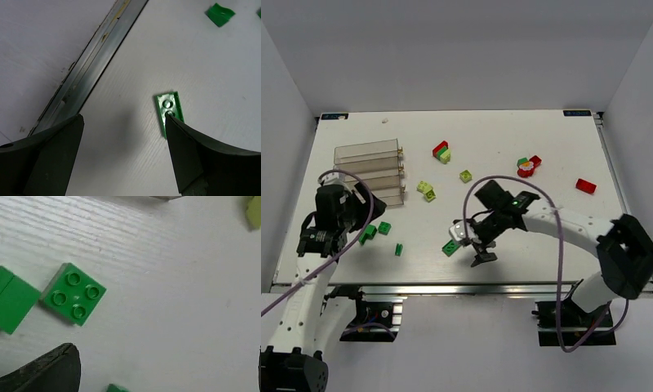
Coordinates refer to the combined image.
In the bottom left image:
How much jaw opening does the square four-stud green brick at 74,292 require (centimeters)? 3.4
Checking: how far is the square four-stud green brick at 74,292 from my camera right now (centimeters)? 26.3
